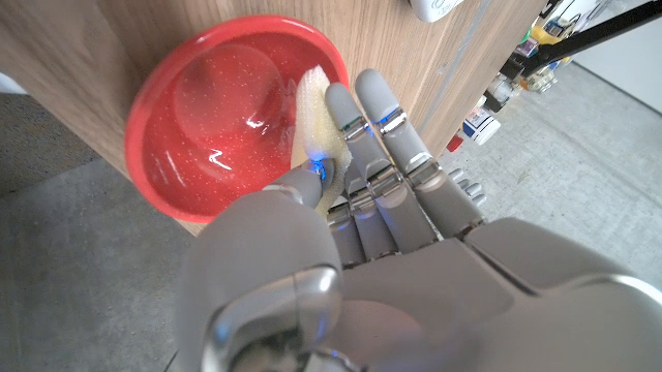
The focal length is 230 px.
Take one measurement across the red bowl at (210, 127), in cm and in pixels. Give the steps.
Actual size: about 13.9 cm
Edges: (159, 209), (290, 18)
Size in pixels = sqrt((290 - 159)^2 + (209 - 18)^2) = 232 px
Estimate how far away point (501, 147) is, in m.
1.22
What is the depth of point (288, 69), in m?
0.19
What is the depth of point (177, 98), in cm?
16.4
